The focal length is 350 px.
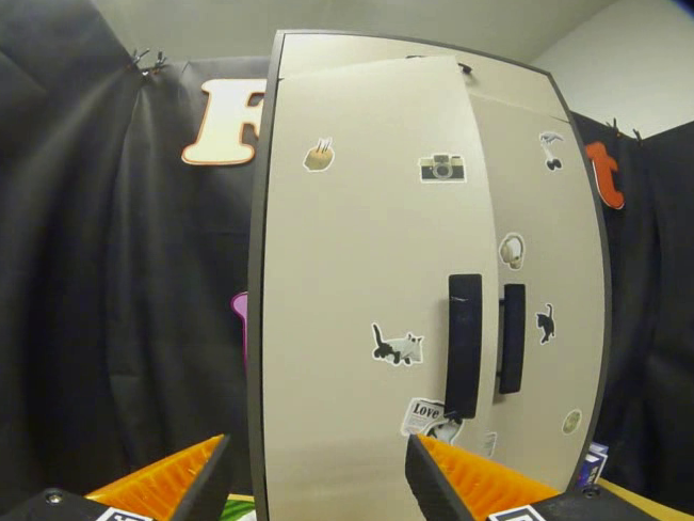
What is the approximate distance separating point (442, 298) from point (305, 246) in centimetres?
15.3

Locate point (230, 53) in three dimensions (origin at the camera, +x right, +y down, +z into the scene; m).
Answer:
(-0.329, -0.727, 0.814)

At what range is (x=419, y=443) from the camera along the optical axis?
0.422ft

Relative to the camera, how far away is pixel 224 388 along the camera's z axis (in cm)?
66.3

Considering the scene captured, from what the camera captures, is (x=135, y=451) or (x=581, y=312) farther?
(x=135, y=451)

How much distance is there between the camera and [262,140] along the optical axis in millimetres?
399

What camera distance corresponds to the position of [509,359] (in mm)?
318

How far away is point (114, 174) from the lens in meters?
0.642

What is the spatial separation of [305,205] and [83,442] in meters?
0.622

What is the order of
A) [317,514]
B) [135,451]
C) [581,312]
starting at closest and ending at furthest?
[317,514]
[581,312]
[135,451]

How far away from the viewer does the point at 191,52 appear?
80.5cm

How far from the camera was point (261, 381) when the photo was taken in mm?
333

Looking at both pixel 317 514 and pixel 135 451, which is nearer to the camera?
pixel 317 514

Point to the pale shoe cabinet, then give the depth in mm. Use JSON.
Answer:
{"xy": [361, 500], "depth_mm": 290}

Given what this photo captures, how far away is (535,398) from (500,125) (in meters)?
0.420

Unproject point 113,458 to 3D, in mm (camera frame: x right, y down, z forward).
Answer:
(-477, 456, 463)

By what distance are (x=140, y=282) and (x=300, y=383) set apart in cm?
52.3

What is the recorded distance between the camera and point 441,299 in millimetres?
320
